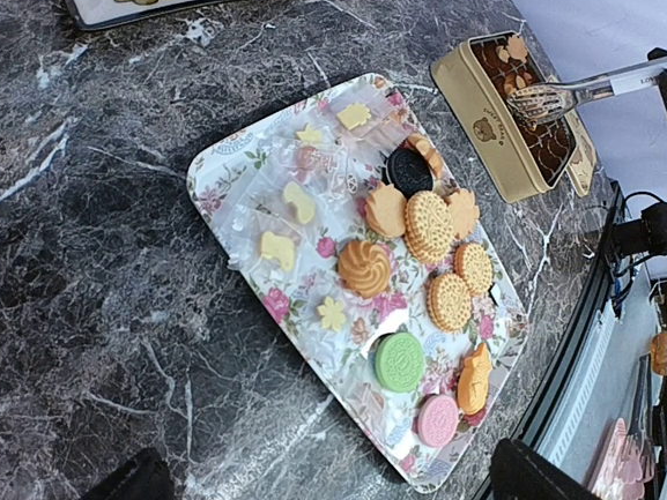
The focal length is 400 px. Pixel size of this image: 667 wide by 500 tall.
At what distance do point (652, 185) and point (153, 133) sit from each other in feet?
3.143

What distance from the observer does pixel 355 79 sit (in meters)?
0.303

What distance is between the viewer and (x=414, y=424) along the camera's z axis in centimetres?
27.9

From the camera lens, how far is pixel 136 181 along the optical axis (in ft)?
0.691

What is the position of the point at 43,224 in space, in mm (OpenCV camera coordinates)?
(-158, -15, 176)

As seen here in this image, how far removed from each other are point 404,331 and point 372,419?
70 mm

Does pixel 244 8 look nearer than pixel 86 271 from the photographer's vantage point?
No

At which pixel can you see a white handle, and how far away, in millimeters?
(646, 76), 257 millimeters

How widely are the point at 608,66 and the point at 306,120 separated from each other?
749mm

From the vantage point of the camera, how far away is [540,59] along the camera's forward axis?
627 millimetres

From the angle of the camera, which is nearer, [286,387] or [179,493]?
[179,493]

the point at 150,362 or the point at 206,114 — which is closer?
the point at 150,362

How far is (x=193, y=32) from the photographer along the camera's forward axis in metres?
0.250

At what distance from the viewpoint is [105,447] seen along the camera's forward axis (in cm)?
16.9

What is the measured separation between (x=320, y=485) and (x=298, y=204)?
7.35 inches

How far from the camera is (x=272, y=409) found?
22.7 centimetres

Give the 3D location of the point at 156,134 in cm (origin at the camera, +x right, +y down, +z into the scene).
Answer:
(-10.9, -7.2, 22.2)

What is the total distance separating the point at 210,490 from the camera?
19.4cm
